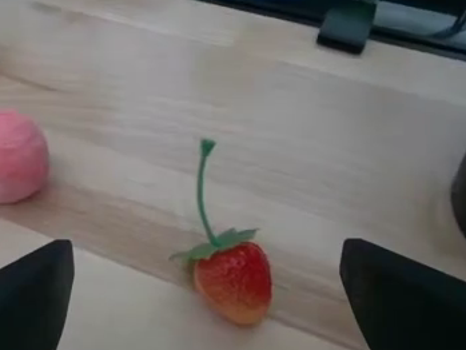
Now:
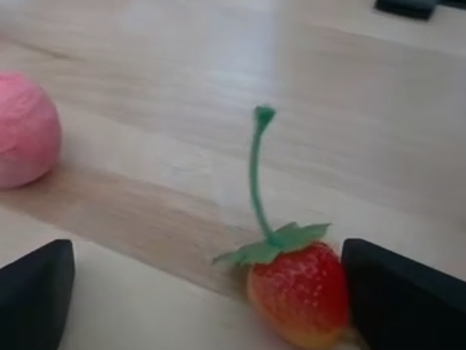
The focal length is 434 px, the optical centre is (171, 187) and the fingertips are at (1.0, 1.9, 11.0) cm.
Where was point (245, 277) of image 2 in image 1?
[193, 270]
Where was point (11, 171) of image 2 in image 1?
[8, 190]
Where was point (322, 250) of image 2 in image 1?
[250, 248]
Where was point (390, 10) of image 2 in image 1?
[329, 44]
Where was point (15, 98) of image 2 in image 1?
[12, 131]
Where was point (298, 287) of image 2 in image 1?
[230, 276]
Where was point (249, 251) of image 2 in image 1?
[197, 250]
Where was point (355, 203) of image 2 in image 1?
[290, 212]
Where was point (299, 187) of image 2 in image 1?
[245, 199]
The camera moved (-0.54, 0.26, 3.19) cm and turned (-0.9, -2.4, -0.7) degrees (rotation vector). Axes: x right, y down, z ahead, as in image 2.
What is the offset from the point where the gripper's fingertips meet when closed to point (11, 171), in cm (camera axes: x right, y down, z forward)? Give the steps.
Match in image 1: (8, 190)
Lens distortion: small
Without the rotation = (8, 190) rotated by (0.9, 2.4, 0.7) degrees = (28, 181)
Shift in x = 28 − 11 = 17 px
Pixels from centre = 28 − 171 = -143 px
Depth = (focal length × move right − pixels from centre × move ahead) / shift = (434 × (-0.54) − (-143) × 3.19) / 17 = (-234.36 − (-456.17)) / 17 = 221.81 / 17 = 13.0 cm
Right of the camera = (x − centre x) × depth / focal length = (11 − 171) × 13.0 / 434 = -4.8 cm
Down from the camera = (y − centre y) × depth / focal length = (171 − 187) × 13.0 / 434 = -0.5 cm
From the fingertips = (right, down, depth) − fingertips = (-4.8, -0.5, 13.0) − (1.0, 1.9, 11.0) = (-5.8, -2.4, 2.0) cm
Would closing now pinch that exact spot? no
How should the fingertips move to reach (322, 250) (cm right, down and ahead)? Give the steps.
Match in image 1: (250, 248)
Lens distortion: small
Without the rotation = (250, 248) rotated by (0.9, 2.4, 0.7) degrees = (268, 243)
Shift in x = 268 − 322 = -54 px
Pixels from centre = 268 − 171 = 97 px
Depth = (focal length × move right − pixels from centre × move ahead) / shift = (434 × (-0.54) − 97 × 3.19) / (-54) = (-234.36 − 309.43) / (-54) = -543.79 / (-54) = 10.1 cm
Right of the camera = (x − centre x) × depth / focal length = (322 − 171) × 10.1 / 434 = 3.5 cm
Down from the camera = (y − centre y) × depth / focal length = (250 − 187) × 10.1 / 434 = 1.5 cm
From the fingertips = (right, down, depth) − fingertips = (3.5, 1.5, 10.1) − (1.0, 1.9, 11.0) = (2.5, -0.4, -0.9) cm
Would closing now pinch that exact spot? maybe
